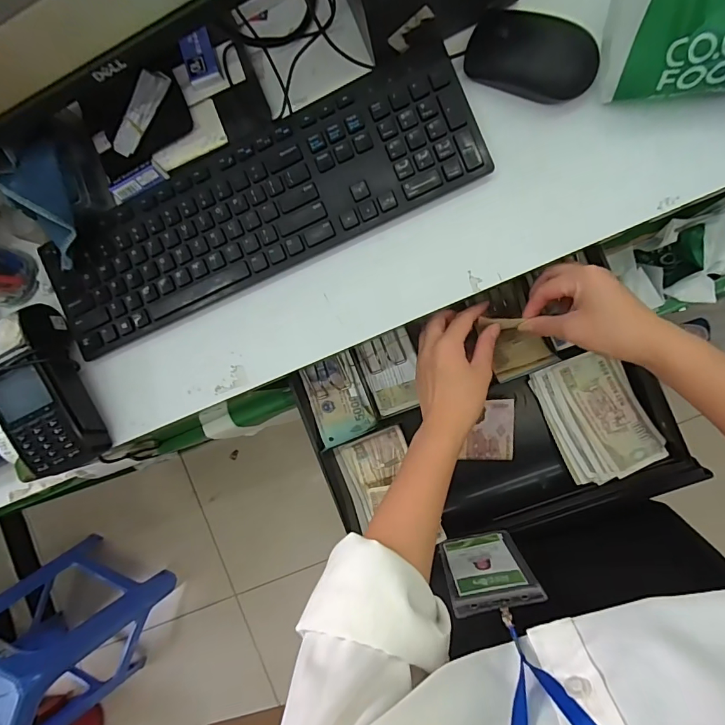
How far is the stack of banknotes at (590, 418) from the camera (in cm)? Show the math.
Endpoints: (571, 357), (628, 476)
Physical size ≈ 13.8 cm
Apparent size = √((628 - 571)² + (476 - 357)²) = 132 px
Focal length ≈ 420 px
Depth = focal length · physical size / apparent size = 420 · 13.8 / 132 = 43.9 cm
